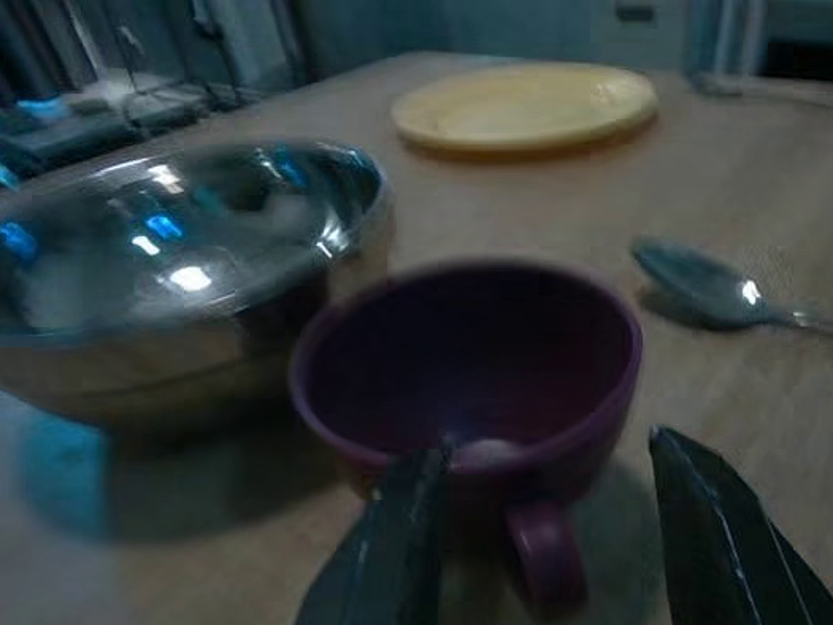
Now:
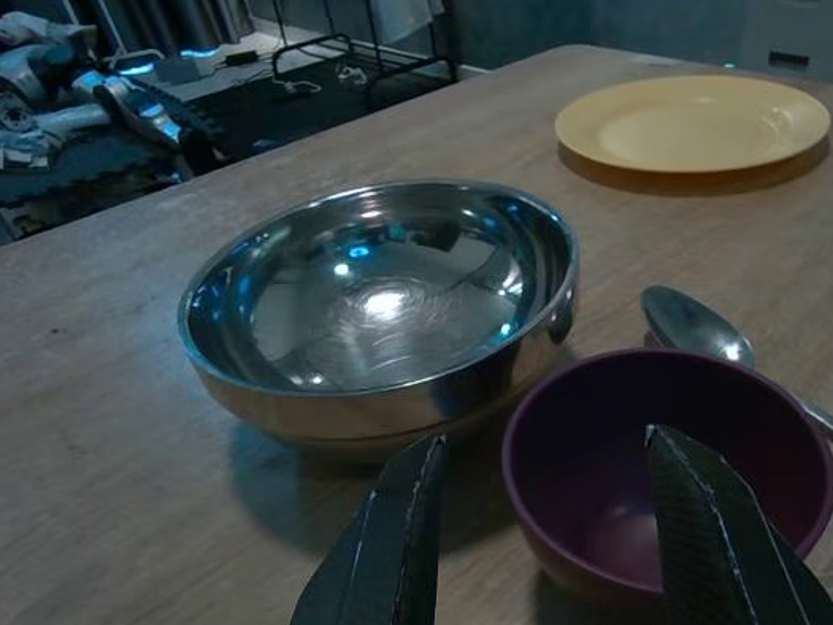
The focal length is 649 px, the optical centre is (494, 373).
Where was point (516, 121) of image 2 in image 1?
[358, 117]
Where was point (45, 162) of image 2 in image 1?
out of view
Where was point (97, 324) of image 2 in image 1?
out of view
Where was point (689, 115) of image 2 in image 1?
[525, 99]
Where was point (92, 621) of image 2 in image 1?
out of view
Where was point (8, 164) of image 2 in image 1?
out of view
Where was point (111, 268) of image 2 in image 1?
out of view
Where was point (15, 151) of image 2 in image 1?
out of view
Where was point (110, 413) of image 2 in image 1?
out of view
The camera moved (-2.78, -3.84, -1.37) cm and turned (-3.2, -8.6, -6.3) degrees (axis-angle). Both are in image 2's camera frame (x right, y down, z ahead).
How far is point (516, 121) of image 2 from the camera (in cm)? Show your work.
Same point in image 1: (358, 117)
Lens distortion: small
Without the rotation = (358, 117) rotated by (3.2, 8.6, 6.3) degrees = (486, 71)
Parallax in y = 71 - 121 = -50 px
Pixels from centre = 71 - 373 = -302 px
Depth = (focal length * move down - pixels from centre * move ahead) / parallax = (649 * (-3.84) - (-302) * (-1.37)) / (-50) = (-2492.16 - 413.74) / (-50) = -2905.9 / (-50) = 58.1 cm
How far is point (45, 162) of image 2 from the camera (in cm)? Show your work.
Same point in image 1: out of view, so can't triangulate
Depth ~ 134.1 cm
